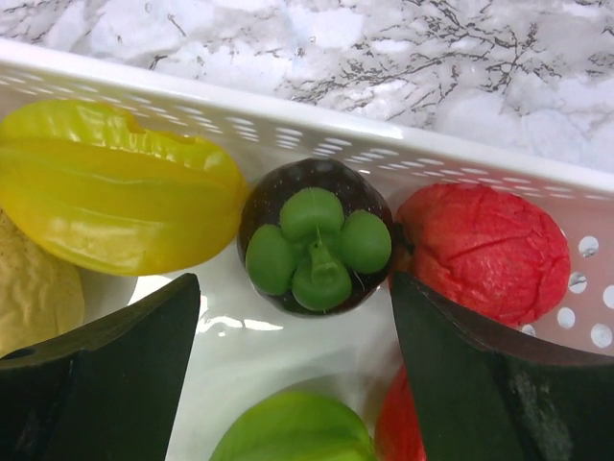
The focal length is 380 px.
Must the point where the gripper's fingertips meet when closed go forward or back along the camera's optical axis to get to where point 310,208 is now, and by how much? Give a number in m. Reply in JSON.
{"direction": "back", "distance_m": 0.023}

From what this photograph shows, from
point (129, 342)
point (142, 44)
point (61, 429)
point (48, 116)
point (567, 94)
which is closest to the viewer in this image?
point (61, 429)

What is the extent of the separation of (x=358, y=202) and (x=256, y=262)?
0.043 metres

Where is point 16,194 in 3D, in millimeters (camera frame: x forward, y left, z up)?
(132, 104, 13)

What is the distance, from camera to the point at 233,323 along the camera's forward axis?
19.1 cm

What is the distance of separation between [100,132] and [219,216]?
0.050 metres

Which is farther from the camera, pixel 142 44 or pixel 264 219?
pixel 142 44

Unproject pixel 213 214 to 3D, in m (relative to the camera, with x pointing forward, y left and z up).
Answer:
(0.140, 0.036, 0.007)

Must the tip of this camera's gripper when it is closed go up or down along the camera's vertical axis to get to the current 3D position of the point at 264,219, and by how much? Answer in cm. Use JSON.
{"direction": "up", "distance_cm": 2.4}

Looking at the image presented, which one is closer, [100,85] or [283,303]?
[100,85]

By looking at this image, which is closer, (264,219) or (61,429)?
(61,429)

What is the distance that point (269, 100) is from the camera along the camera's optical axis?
9.9 cm

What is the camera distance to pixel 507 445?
0.220ft

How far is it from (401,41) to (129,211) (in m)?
0.143

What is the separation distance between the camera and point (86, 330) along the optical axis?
0.090 meters

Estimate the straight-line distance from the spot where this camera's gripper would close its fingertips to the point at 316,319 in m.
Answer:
0.052

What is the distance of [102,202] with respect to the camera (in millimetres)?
131

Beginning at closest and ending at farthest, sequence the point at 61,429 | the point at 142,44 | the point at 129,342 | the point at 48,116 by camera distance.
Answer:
the point at 61,429 < the point at 129,342 < the point at 48,116 < the point at 142,44

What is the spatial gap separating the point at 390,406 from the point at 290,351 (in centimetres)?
5.6

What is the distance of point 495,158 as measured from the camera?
0.349 feet

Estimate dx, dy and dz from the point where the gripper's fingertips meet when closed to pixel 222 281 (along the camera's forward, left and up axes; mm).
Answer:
(38, 37, -5)

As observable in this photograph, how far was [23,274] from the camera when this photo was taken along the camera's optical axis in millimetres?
133

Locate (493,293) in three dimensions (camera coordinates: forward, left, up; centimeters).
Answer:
(13.0, -6.4, -2.1)

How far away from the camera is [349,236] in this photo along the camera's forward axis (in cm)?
12.7

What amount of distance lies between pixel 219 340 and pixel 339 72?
0.145m

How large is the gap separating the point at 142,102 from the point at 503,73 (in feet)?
0.549

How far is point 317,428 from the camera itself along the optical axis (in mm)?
167
